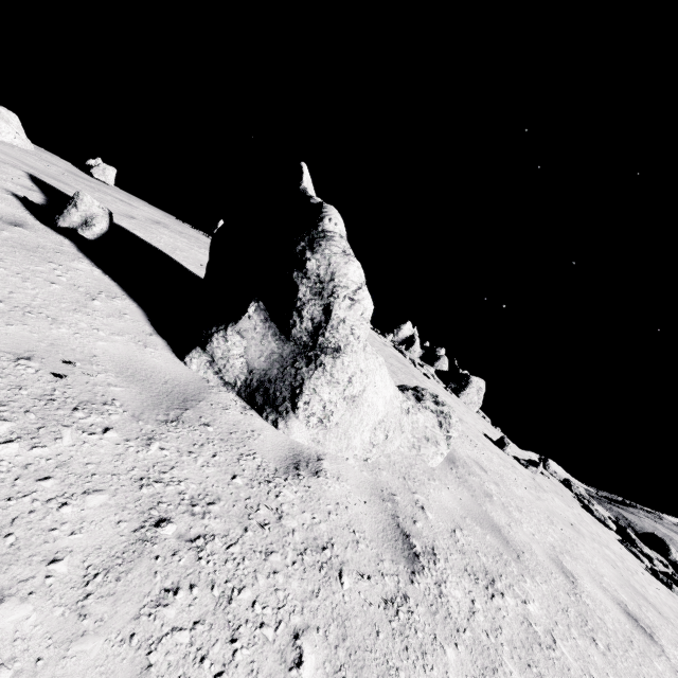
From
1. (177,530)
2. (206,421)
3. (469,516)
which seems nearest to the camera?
(177,530)

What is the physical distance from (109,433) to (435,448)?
4.43 meters

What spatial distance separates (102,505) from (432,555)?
2536 millimetres

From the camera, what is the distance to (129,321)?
3.45m

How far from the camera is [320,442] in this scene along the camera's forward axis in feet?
11.2

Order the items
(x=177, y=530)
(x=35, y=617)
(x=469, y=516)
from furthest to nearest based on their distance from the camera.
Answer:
(x=469, y=516), (x=177, y=530), (x=35, y=617)

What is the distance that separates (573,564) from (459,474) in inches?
76.7

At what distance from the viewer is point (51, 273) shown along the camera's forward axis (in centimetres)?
336

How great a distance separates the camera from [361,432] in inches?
150

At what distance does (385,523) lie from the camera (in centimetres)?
290

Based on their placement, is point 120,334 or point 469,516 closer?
point 120,334

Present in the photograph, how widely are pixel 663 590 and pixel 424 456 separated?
8.10 m

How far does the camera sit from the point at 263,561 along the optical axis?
1845 millimetres

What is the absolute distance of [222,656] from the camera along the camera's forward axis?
1345mm

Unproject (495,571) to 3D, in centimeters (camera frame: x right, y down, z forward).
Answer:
(151, 224, 327)

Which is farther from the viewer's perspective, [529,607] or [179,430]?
[529,607]

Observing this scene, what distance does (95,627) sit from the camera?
120 centimetres

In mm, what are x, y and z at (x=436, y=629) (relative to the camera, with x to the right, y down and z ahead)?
(619, 1836, 2141)

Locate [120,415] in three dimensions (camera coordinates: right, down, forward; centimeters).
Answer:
(-142, 50, 220)

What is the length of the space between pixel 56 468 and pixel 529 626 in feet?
11.6

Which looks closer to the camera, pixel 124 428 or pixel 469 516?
pixel 124 428

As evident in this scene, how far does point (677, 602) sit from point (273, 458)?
1088 cm

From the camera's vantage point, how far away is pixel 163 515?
1.75 m
